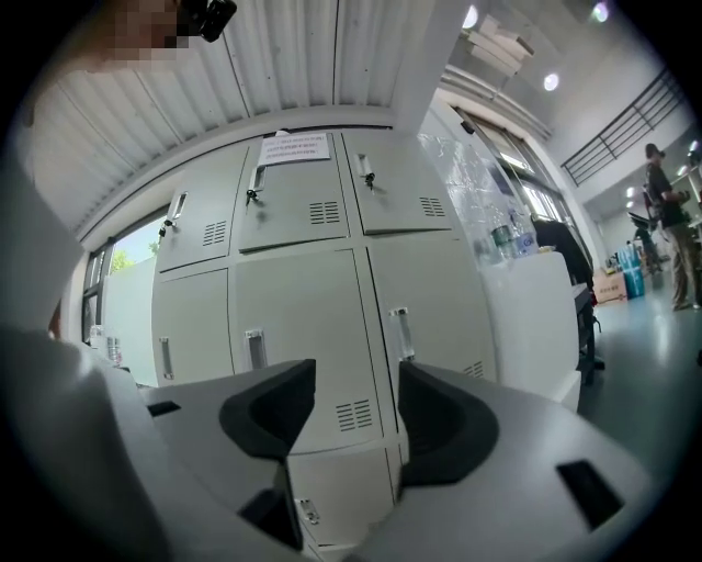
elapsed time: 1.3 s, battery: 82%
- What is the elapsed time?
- 1.3 s
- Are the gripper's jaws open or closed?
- Open
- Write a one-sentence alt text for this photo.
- A fisheye view past dark gripper fingers towards a bank of pale grey metal lockers, with a person standing in the background at the right.
- distance camera the lockers seen at x=307, y=295
Round it.
- 33 cm.
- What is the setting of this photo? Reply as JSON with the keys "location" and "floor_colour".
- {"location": "large indoor room", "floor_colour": "blue-grey"}
